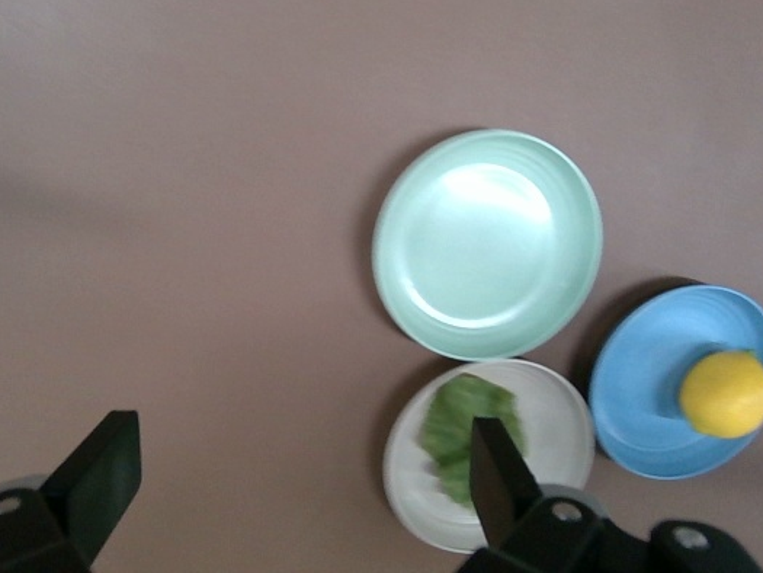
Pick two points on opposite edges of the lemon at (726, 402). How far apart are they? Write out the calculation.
Physical span ≈ 7.6 cm
Endpoints: (726, 352), (726, 438)
Apparent span = 438 − 352 = 86 px
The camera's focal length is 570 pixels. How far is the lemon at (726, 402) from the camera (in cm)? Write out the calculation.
Distance = focal length × physical span / apparent span = 570 × 7.6 / 86 = 50.4 cm
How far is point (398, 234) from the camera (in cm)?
46.7
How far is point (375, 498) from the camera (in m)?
0.527
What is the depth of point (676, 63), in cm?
48.8
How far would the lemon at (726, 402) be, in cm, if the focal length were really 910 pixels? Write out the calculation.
Distance = focal length × physical span / apparent span = 910 × 7.6 / 86 = 80.4 cm
